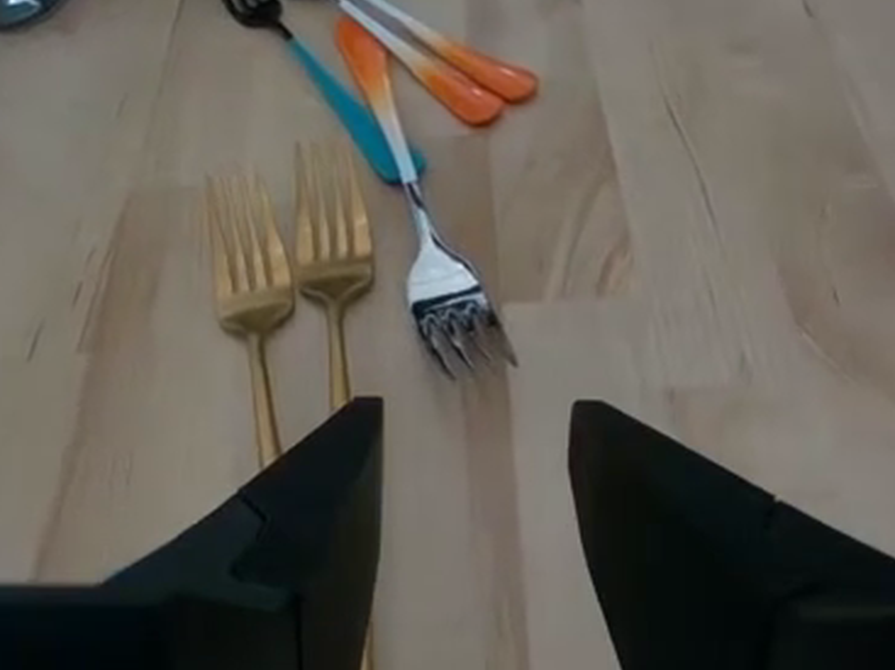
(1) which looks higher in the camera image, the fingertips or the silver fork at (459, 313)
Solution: The silver fork at (459, 313).
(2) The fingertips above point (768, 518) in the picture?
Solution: Yes.
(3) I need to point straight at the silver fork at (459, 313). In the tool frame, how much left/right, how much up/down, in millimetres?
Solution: 3 mm right and 35 mm down.
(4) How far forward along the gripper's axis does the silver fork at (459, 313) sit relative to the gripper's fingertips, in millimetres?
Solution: 147 mm.
